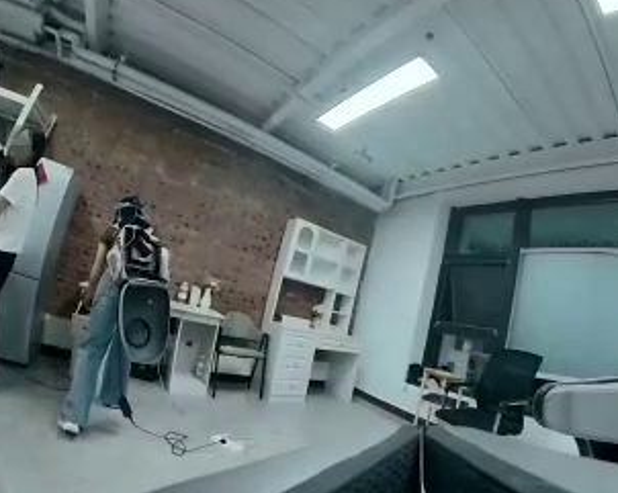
Operator: Find out if the surface at (x=183, y=375) is farther than 4 feet from the camera
Yes or no?
Robot: Yes
Operator: Tell me by how much the surface at (x=177, y=50) is farther from the camera than the surface at (x=561, y=271). Answer in a sentence.
Robot: The gap is 2.0 feet.
Operator: How far is the surface at (x=183, y=479) from where the picture was taken? Tell me briefly.
Robot: Depth: 4.5 feet.
